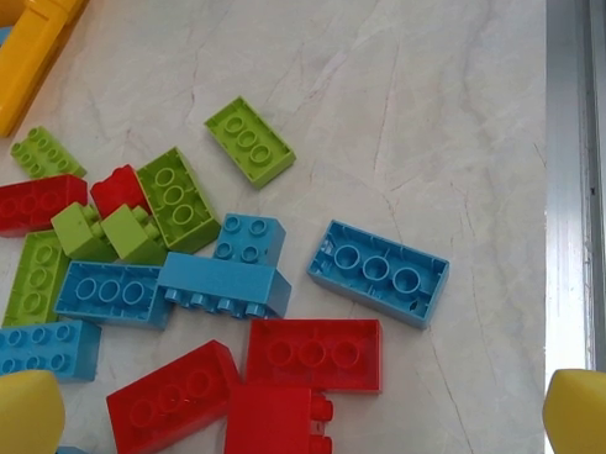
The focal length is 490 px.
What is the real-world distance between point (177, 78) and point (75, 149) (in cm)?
9.3

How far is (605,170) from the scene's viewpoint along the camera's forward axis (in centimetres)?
26.2

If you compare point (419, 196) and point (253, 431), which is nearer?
point (253, 431)

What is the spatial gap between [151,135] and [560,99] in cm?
27.0

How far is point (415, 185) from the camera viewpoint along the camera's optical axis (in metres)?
0.278

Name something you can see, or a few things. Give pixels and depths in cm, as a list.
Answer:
- marbled worktop (405, 64): 31.7 cm

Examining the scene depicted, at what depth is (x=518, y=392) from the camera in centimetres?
22.2

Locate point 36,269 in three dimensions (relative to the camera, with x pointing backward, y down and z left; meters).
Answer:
(-0.305, 0.027, 0.169)

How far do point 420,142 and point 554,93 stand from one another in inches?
3.35

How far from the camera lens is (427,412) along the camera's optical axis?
0.748 ft

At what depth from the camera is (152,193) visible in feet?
0.994

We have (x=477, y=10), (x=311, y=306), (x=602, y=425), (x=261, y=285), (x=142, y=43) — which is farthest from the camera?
(x=142, y=43)

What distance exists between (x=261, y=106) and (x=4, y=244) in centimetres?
20.6

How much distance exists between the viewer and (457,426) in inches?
8.76

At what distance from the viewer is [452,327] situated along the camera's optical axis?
241 millimetres

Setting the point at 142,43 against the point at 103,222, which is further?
the point at 142,43

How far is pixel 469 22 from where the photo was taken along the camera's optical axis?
319mm

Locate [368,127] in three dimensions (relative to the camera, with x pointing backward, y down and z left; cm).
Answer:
(-30.3, -6.2, -4.1)
